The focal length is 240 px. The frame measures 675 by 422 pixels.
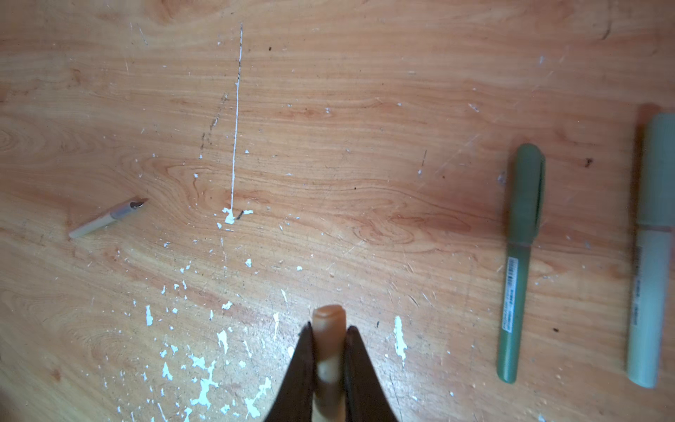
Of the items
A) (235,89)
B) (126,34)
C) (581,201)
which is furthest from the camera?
(126,34)

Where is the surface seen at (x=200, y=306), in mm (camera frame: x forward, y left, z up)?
(231, 127, -91)

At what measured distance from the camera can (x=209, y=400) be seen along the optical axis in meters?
0.223

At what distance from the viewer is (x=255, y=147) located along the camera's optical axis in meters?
0.220

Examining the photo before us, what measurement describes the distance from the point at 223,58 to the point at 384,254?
0.233 meters

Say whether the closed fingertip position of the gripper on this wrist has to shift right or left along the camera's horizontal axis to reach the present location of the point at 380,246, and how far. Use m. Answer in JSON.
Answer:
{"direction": "right", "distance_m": 0.038}

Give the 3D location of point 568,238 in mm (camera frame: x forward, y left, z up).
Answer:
(148, -149, -19)

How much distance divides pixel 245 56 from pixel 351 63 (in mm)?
107

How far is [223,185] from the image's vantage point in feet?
0.751

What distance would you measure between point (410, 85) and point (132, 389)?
390mm

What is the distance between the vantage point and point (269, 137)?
0.216m

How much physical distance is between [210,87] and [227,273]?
0.174 metres

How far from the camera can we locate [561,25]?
154 millimetres

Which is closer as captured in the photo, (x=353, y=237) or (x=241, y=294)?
(x=353, y=237)

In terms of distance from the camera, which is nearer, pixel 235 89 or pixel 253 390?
pixel 253 390

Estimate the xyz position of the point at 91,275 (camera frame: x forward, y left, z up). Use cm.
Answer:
(28.1, 28.4, -7.7)

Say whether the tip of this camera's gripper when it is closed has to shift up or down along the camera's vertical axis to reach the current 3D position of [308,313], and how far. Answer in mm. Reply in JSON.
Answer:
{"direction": "down", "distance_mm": 33}

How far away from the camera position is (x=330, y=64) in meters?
0.201

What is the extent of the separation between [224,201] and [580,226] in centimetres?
27.0

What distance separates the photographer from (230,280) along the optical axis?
22.2 cm

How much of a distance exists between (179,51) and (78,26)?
7.56 inches

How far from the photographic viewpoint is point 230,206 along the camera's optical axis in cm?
22.5

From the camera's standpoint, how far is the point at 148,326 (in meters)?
0.250

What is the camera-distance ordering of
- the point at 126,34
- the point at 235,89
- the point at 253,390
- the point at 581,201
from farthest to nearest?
the point at 126,34, the point at 235,89, the point at 253,390, the point at 581,201

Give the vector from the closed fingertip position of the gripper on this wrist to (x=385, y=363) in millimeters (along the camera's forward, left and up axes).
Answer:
(82, -40, -60)

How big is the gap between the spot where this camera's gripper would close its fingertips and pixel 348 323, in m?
0.099

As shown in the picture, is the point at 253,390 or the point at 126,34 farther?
the point at 126,34
